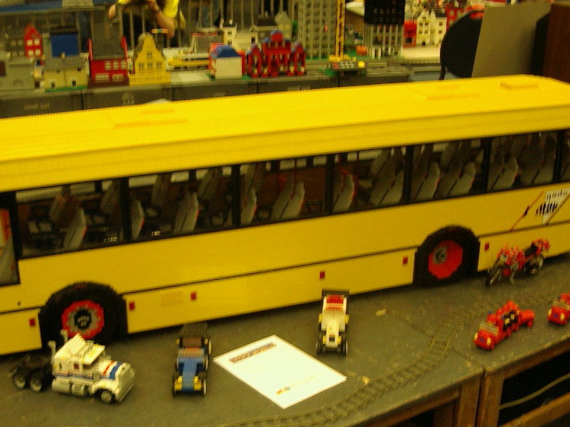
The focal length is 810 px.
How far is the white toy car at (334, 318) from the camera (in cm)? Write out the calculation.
Edge pixels: (335, 290), (331, 351)
Actual size ≈ 16.7 cm
Size in pixels = √((335 − 331)² + (351 − 290)²) = 61 px
Depth = focal length × actual size / size in pixels = 810 × 16.7 / 61 = 221.8 cm
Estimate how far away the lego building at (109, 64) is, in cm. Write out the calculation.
Edge pixels: (122, 36), (122, 85)
Actual size ≈ 20.8 cm
Size in pixels = 85 − 36 = 49 px
Depth = focal length × actual size / size in pixels = 810 × 20.8 / 49 = 343.8 cm
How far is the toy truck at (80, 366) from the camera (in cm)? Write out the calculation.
Edge pixels: (12, 369), (132, 388)
Actual size ≈ 30.2 cm
Size in pixels = √((132 − 12)² + (388 − 369)²) = 121 px
Depth = focal length × actual size / size in pixels = 810 × 30.2 / 121 = 202.2 cm
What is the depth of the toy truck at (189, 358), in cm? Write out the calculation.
Edge pixels: (196, 323), (188, 393)
Actual size ≈ 18.0 cm
Size in pixels = √((196 − 188)² + (393 − 323)²) = 70 px
Depth = focal length × actual size / size in pixels = 810 × 18.0 / 70 = 208.3 cm
